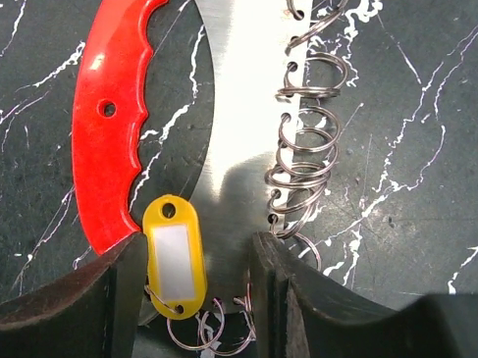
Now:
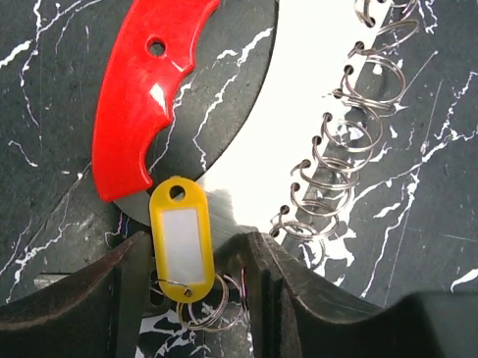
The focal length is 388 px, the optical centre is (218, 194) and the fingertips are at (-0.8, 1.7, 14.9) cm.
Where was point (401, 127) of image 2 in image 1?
[335, 184]
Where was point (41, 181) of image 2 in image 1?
out of view
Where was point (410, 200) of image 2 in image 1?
[355, 258]
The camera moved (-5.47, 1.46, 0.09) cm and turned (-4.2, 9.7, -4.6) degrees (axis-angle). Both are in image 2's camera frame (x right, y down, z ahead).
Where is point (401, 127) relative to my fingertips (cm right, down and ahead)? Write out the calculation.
In image 1: (335, 184)
Lens distortion: small
Corrected for the turn = (335, 184) rotated by (4.2, -9.7, 4.6) degrees = (268, 163)
Disparity in x = 268 − 401 = -133 px
Pixels from centre = 268 − 218 = 50 px
Depth = (focal length × move right − pixels from centre × move ahead) ÷ disparity = (388 × (-5.47) − 50 × 0.09) ÷ (-133) = (-2122.36 − 4.5) ÷ (-133) = -2126.86 ÷ (-133) = 16.0 cm
Right of the camera = (x − centre x) × depth ÷ focal length = (401 − 218) × 16.0 ÷ 388 = 7.5 cm
Down from the camera = (y − centre y) × depth ÷ focal length = (127 − 194) × 16.0 ÷ 388 = -2.8 cm
Offset = (right, down, depth) − fingertips = (7.5, -2.8, 16.0) − (-0.8, 1.7, 14.9) = (8.3, -4.5, 1.1) cm
If I closed now, would that point be between the fingertips? no
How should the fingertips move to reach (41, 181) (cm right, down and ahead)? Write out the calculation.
In image 1: out of view, so can't triangulate
Depth ≈ 14.6 cm
Right of the camera = (x − centre x) × depth ÷ focal length = (41 − 218) × 14.6 ÷ 388 = -6.7 cm
Down from the camera = (y − centre y) × depth ÷ focal length = (181 − 194) × 14.6 ÷ 388 = -0.5 cm
Offset = (right, down, depth) − fingertips = (-6.7, -0.5, 14.6) − (-0.8, 1.7, 14.9) = (-5.9, -2.2, -0.3) cm
If I closed now, would that point be between the fingertips? no
